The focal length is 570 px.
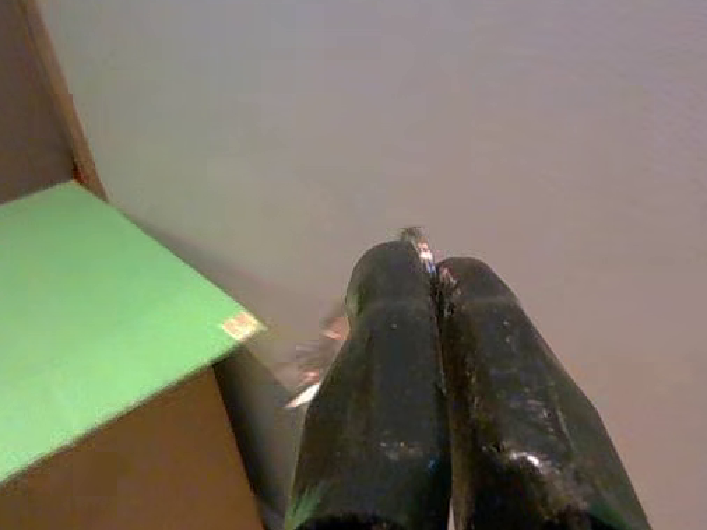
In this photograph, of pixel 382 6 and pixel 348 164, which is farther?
pixel 348 164

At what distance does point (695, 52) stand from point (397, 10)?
0.488 ft

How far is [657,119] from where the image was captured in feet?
0.744

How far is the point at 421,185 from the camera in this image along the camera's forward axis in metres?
0.333

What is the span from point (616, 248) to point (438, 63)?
5.11 inches

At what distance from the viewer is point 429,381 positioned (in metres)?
0.063

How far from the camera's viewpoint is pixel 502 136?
281mm

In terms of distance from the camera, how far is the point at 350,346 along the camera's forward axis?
0.227ft

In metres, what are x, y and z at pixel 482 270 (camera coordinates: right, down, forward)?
(0.020, 0.001, 0.087)

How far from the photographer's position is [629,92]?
0.230 m

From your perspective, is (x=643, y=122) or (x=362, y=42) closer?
(x=643, y=122)

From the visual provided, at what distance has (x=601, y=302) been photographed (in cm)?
28.0

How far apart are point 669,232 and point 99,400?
37.4 cm

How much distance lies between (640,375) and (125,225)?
1.939 ft

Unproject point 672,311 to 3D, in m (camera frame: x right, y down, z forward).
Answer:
(0.149, 0.022, 0.256)

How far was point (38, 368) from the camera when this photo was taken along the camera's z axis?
1.450 ft

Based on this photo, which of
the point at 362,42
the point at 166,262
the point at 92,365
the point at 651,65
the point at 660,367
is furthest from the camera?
the point at 166,262
